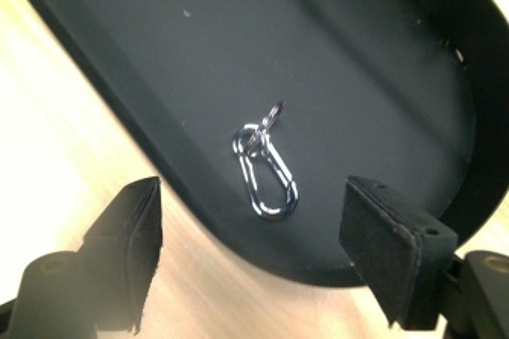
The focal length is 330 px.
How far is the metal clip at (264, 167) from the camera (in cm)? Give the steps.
Real size ≈ 4.9 cm
Edge pixels: (257, 124), (273, 219)
Size in pixels = √((273 - 257)² + (219 - 124)²) = 96 px
Distance = focal length · real size / size in pixels = 330 · 4.9 / 96 = 16.8 cm
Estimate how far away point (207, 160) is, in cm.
17.1
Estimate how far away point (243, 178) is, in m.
0.169
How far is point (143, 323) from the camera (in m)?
0.168
